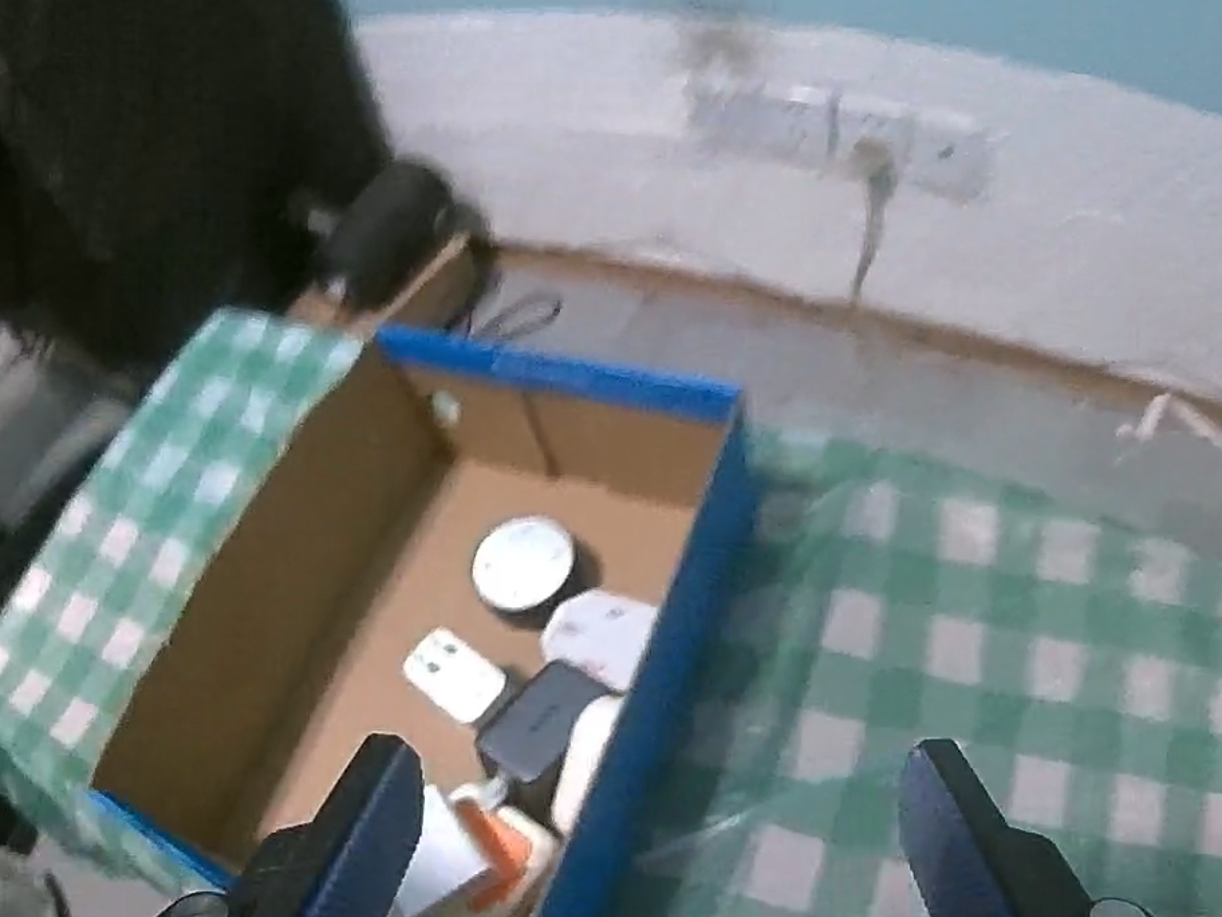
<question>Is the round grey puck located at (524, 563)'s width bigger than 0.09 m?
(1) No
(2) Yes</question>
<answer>(1)</answer>
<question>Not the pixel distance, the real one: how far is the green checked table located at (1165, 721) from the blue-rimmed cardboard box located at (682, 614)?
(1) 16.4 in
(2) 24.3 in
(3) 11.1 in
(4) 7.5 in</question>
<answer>(3)</answer>
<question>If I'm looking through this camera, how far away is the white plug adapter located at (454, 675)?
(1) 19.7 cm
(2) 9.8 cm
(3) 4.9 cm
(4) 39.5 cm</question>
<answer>(4)</answer>
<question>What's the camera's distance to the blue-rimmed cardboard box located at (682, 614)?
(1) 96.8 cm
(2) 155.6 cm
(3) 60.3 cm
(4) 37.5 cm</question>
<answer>(4)</answer>
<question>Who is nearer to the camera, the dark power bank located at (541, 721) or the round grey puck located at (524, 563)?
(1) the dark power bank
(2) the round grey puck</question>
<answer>(1)</answer>
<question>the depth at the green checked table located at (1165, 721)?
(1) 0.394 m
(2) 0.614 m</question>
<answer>(1)</answer>
